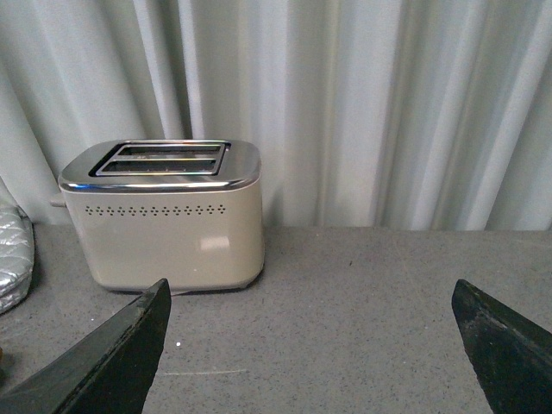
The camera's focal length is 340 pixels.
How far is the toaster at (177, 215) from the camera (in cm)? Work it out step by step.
True size ≈ 23.5 cm
Endpoints: (71, 218), (261, 214)
Size in pixels = √((261 − 71)² + (218 − 214)²) = 190 px
Distance from the camera = focal length × true size ÷ size in pixels = 340 × 23.5 ÷ 190 = 42.1 cm
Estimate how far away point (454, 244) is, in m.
0.60
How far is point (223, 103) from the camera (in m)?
0.57
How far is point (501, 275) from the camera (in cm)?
52.6
